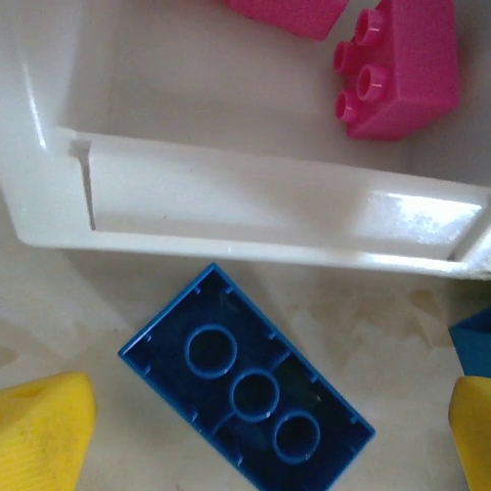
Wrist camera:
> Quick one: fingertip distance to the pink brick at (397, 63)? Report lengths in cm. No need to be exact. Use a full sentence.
Measured from the fingertips, the pink brick at (397, 63) is 9 cm away.
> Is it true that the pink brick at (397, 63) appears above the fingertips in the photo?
Yes.
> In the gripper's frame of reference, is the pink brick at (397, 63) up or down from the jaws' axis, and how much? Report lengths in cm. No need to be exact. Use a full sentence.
In gripper coordinates, the vertical correction needed to align with the pink brick at (397, 63) is 7 cm up.
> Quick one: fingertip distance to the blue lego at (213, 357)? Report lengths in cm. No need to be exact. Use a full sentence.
Measured from the fingertips, the blue lego at (213, 357) is 2 cm away.
